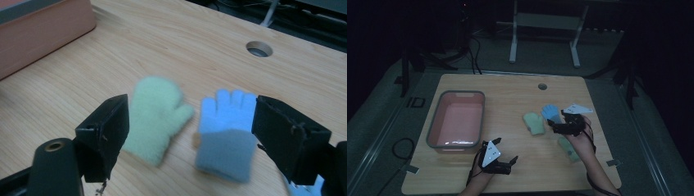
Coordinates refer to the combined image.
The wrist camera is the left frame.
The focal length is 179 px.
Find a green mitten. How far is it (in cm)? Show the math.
Pixel: (158, 112)
Edge pixels: (129, 152), (175, 84)
Span in the image = sqrt((175 - 129)^2 + (152 - 84)^2) = 82 px
True span ≈ 10.2 cm
Distance = focal length * true span / span in the image = 179 * 10.2 / 82 = 22.3 cm
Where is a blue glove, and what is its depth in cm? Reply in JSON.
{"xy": [224, 130], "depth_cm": 21.5}
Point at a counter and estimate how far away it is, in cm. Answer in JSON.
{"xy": [123, 61], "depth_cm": 30.4}
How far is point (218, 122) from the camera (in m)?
0.225
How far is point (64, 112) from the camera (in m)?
0.238
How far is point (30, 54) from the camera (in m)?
0.283
